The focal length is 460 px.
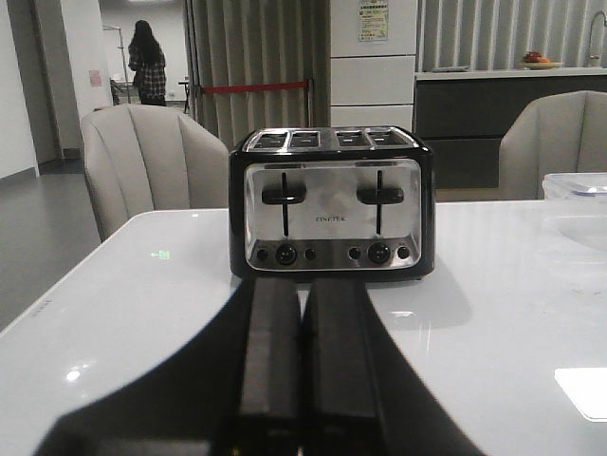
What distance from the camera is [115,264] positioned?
27.22 inches

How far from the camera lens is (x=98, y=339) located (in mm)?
497

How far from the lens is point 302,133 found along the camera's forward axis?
0.719 m

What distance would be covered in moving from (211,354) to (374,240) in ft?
1.666

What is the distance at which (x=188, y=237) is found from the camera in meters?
0.801

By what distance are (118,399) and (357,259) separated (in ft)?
1.705

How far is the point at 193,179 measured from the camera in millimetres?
1653

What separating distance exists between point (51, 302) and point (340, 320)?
23.20 inches

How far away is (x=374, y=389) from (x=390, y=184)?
49.9 cm

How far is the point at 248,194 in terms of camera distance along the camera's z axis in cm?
56.5

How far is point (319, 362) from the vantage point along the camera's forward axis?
83 millimetres

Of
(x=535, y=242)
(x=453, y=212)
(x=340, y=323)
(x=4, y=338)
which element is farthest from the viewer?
(x=453, y=212)

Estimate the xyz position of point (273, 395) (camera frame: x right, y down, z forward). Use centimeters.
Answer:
(-0.5, 3.0, 7.4)

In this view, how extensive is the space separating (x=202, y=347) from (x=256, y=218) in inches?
19.40

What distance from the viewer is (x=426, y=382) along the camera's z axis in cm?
41.3

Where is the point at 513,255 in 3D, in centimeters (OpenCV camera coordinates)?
(30.5, 7.0, 68.2)

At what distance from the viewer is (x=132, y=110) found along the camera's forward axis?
156.9 centimetres

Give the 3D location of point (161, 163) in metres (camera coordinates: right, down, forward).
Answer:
(-0.485, -0.146, 1.585)

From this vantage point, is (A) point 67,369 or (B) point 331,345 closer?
(B) point 331,345

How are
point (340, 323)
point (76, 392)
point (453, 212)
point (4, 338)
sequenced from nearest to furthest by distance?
point (340, 323) < point (76, 392) < point (4, 338) < point (453, 212)

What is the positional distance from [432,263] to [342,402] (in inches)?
21.31

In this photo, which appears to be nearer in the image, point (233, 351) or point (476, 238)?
point (233, 351)

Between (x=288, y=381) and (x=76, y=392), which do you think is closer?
(x=288, y=381)
